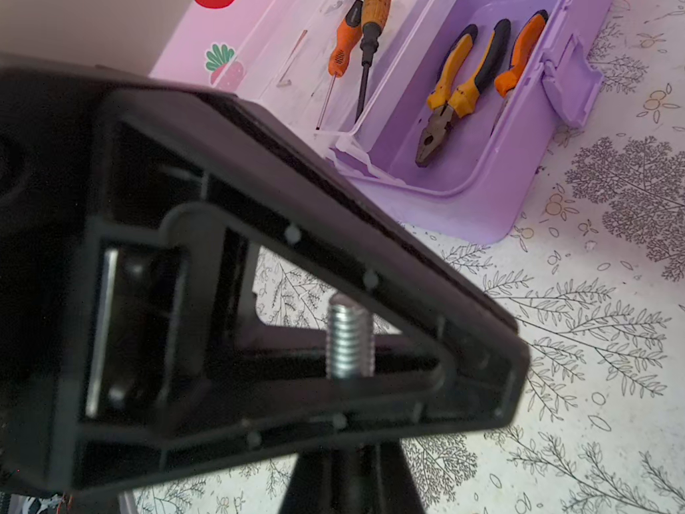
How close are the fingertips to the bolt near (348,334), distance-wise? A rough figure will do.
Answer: approx. 3cm
